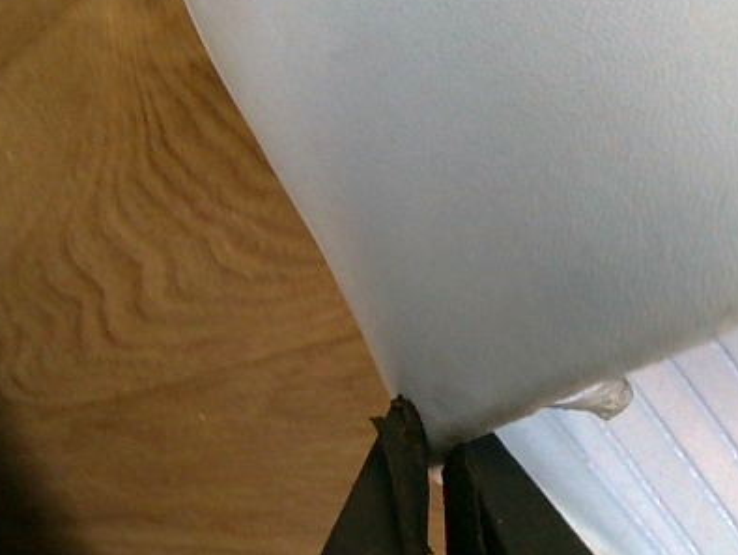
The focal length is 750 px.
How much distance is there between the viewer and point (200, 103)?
18.4 centimetres

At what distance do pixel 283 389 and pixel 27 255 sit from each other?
0.10 m

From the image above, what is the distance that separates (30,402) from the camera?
0.28 metres

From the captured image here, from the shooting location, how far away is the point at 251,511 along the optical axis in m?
0.24

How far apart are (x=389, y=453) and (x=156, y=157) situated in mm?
141

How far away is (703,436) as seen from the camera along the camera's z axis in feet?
0.49

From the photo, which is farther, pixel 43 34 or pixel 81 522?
pixel 81 522

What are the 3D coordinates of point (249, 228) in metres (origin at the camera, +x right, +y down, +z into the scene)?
(-0.031, -0.013, 0.195)

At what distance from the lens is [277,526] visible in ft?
0.79

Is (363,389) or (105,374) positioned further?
(105,374)

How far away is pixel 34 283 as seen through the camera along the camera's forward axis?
0.827 ft

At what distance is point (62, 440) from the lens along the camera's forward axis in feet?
0.93

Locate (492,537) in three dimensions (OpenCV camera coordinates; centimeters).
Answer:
(1.2, 2.5, 7.3)

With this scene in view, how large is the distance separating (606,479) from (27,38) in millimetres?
190

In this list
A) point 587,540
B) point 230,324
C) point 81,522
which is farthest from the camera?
point 81,522

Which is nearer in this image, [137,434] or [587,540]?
[587,540]

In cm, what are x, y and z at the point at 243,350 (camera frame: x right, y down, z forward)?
(-3.6, 2.1, 21.6)

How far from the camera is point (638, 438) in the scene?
154 millimetres

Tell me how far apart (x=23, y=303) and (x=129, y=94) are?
0.341ft

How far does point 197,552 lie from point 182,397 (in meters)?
0.07

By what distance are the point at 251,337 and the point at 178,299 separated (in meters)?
0.03

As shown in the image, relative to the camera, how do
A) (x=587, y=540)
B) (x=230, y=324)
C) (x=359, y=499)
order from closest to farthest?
(x=359, y=499), (x=587, y=540), (x=230, y=324)

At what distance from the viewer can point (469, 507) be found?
0.08 m
